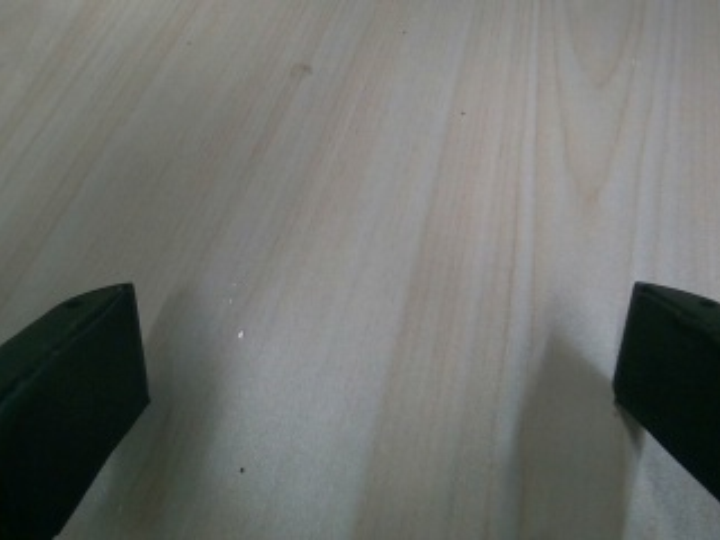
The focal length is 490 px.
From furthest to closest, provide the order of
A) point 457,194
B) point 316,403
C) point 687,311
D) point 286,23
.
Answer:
point 286,23 → point 457,194 → point 316,403 → point 687,311

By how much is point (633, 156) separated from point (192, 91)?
0.118 meters

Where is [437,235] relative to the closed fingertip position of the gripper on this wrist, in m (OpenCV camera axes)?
(0.015, -0.016, 0.001)

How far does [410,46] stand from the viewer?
0.470 ft

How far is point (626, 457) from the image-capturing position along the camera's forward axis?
0.095 metres

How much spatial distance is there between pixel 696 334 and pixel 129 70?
0.143m

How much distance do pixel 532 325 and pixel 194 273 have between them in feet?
0.243

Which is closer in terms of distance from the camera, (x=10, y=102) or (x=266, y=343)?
(x=266, y=343)

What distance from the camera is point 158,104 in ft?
0.419

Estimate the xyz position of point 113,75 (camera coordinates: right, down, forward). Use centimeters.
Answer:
(-6.9, -5.4, 13.1)

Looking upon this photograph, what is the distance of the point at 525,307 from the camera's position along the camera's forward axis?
0.354 ft

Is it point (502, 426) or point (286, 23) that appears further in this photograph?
point (286, 23)

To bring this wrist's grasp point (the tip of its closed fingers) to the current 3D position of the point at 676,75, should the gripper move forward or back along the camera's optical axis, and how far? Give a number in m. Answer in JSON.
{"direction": "forward", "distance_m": 0.030}

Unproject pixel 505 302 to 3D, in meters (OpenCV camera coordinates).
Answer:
(0.031, 0.007, 0.108)

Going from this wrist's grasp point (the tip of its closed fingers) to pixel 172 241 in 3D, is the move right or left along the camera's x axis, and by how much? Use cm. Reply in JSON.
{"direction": "left", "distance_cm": 4.6}

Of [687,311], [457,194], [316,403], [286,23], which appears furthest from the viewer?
[286,23]

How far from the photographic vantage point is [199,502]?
86 millimetres

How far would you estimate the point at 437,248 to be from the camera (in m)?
0.113

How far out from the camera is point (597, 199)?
0.122 metres

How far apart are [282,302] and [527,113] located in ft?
0.276

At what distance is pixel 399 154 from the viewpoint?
0.409 feet

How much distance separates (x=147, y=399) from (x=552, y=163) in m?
0.109

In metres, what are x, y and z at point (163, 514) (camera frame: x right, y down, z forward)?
(-0.035, 0.044, 0.085)

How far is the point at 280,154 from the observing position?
12.2 cm

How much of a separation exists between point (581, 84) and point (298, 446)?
0.123 m

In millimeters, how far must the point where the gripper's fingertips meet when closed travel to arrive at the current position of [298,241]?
22

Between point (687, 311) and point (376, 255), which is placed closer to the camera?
point (687, 311)
